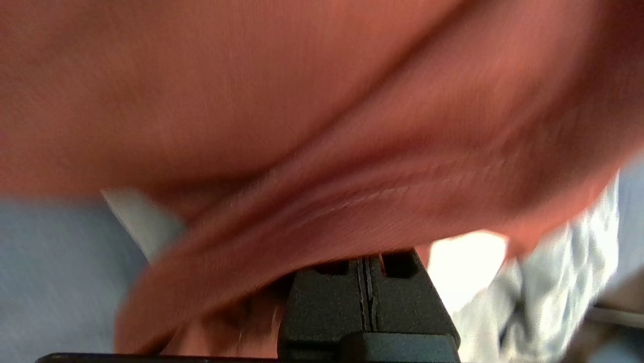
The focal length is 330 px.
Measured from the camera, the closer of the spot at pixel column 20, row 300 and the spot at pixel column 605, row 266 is the spot at pixel column 20, row 300.
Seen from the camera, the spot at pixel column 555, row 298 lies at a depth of 29 cm.
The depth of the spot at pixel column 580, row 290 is 38 cm.
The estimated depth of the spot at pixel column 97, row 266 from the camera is 13 cm.
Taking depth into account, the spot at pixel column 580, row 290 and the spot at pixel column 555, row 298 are 14 cm apart.
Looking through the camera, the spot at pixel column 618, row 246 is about 45 cm away.
